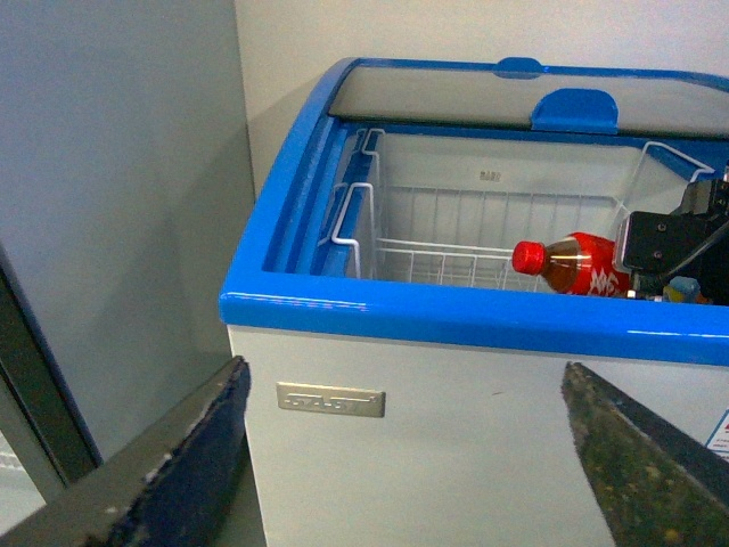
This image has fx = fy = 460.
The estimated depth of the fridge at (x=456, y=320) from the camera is 24.5 centimetres.
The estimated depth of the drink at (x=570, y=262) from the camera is 37.4 centimetres.
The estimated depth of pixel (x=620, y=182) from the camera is 70.8 centimetres.
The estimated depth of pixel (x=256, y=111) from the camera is 82.0 centimetres.
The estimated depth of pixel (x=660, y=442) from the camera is 7.3 centimetres.
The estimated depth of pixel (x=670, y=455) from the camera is 7.0 centimetres.
